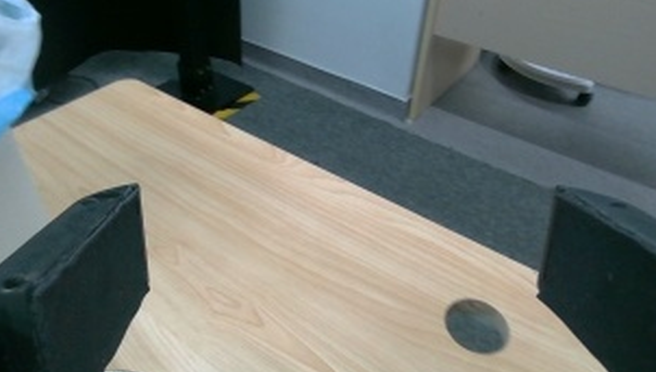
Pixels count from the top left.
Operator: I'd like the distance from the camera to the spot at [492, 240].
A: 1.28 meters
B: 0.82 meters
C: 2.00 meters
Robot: A
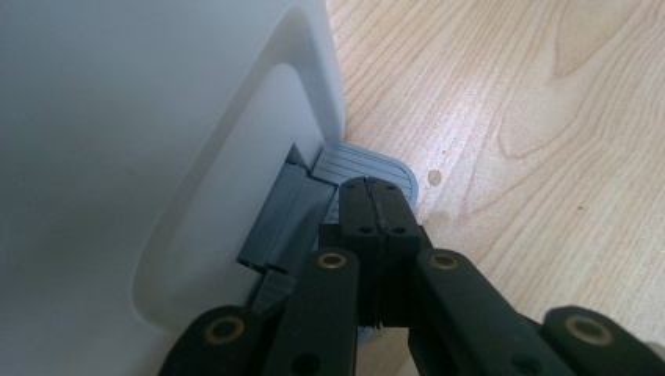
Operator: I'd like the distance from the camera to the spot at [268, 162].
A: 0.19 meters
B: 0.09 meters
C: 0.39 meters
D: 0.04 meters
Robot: B
